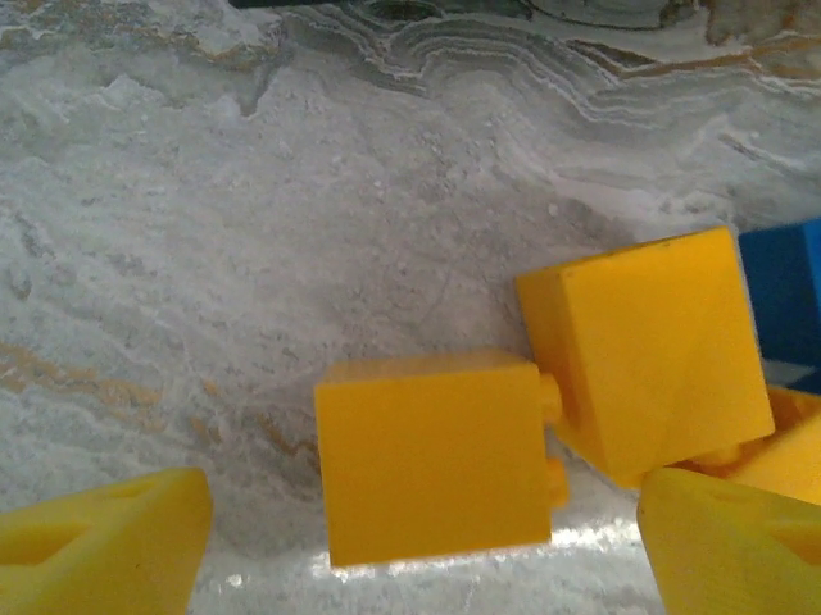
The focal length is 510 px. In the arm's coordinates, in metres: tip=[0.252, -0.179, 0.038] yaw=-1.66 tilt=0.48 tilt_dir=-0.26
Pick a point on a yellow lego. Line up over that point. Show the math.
Yellow lego: pixel (438, 468)
Going straight down, the gripper lands at: (423, 497)
Error right in the picture: about 0.001 m
Error up in the picture: about 0.008 m
Picture right, in the arm's axes = (cos(yaw), sin(yaw)) = (cos(-1.66), sin(-1.66)) = (-0.089, -0.996)
Picture up, in the arm's axes = (-sin(yaw), cos(yaw)) = (0.996, -0.089)
Move = error right * picture right + error up * picture up = 0.001 * (-0.089, -0.996) + 0.008 * (0.996, -0.089) = (0.008, -0.002) m
New position = tip + move = (0.252, -0.179) + (0.008, -0.002) = (0.260, -0.181) m
Distance to move = sqrt(0.008^2 + (-0.002)^2) = 0.008 m
Lined up to begin with (within 0.02 m)? 0.008 < 0.02, so yes
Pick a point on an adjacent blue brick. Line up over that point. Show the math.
Adjacent blue brick: pixel (783, 255)
Going straight down, the gripper lands at: (423, 497)
Error right in the picture: about 0.079 m
Error up in the picture: about 0.046 m
Picture right, in the arm's axes = (cos(yaw), sin(yaw)) = (cos(-1.66), sin(-1.66)) = (-0.089, -0.996)
Picture up, in the arm's axes = (-sin(yaw), cos(yaw)) = (0.996, -0.089)
Move = error right * picture right + error up * picture up = 0.079 * (-0.089, -0.996) + 0.046 * (0.996, -0.089) = (0.039, -0.083) m
New position = tip + move = (0.252, -0.179) + (0.039, -0.083) = (0.291, -0.262) m
Distance to move = sqrt(0.039^2 + (-0.083)^2) = 0.092 m
Lined up to begin with (within 0.02 m)? 0.092 >= 0.02, so no
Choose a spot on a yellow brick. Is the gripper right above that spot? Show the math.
Yellow brick: pixel (643, 333)
Going straight down, the gripper lands at: (423, 497)
Error right in the picture: about 0.037 m
Error up in the picture: about 0.030 m
Picture right, in the arm's axes = (cos(yaw), sin(yaw)) = (cos(-1.66), sin(-1.66)) = (-0.089, -0.996)
Picture up, in the arm's axes = (-sin(yaw), cos(yaw)) = (0.996, -0.089)
Move = error right * picture right + error up * picture up = 0.037 * (-0.089, -0.996) + 0.030 * (0.996, -0.089) = (0.027, -0.040) m
New position = tip + move = (0.252, -0.179) + (0.027, -0.040) = (0.279, -0.219) m
Distance to move = sqrt(0.027^2 + (-0.040)^2) = 0.048 m
Lined up (within 0.02 m)? 0.048 >= 0.02, so no
